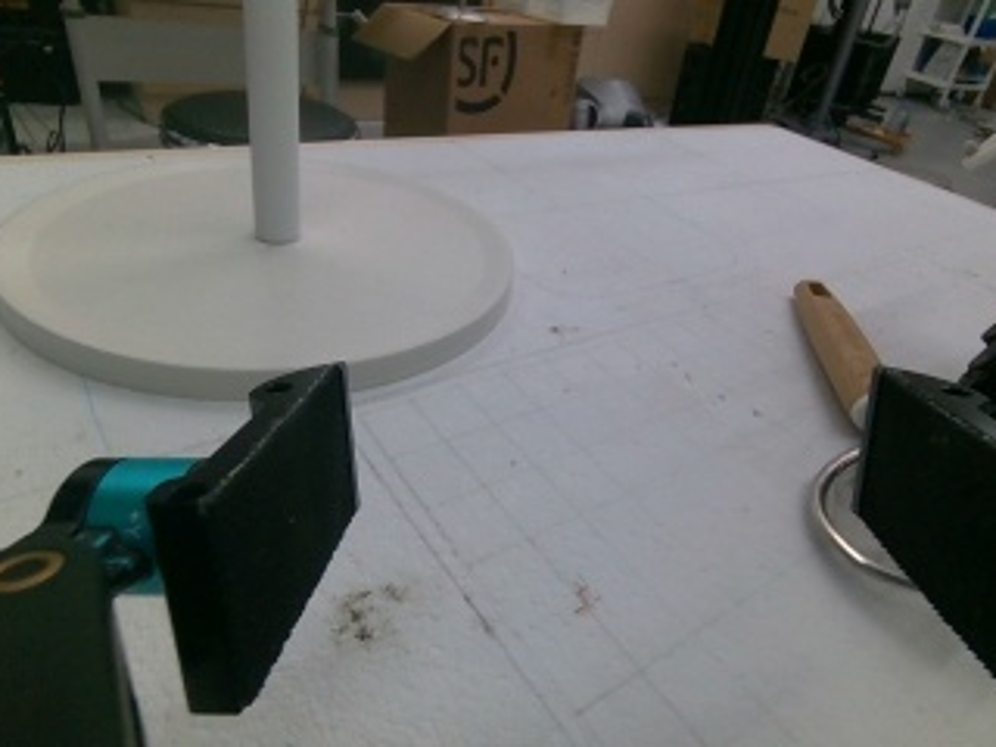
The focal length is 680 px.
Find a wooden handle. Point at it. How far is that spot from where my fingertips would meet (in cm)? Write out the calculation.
Where the fingertips would meet: at (599, 418), depth ~ 11.4 cm
Wooden handle: at (841, 347), depth ~ 29.1 cm
Forward = object depth - fingertip depth = 29.1 - 11.4 = 17.7 cm
Right of the fingertips ~ 12.0 cm
Down from the fingertips ~ -1.9 cm
Total distance = sqrt(forward**2 + right**2 + down**2) = sqrt(17.7**2 + 12.0**2 + (-1.9)**2) = 21.5 cm
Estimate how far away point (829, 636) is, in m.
0.18
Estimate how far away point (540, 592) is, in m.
0.18
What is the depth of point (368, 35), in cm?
166.6
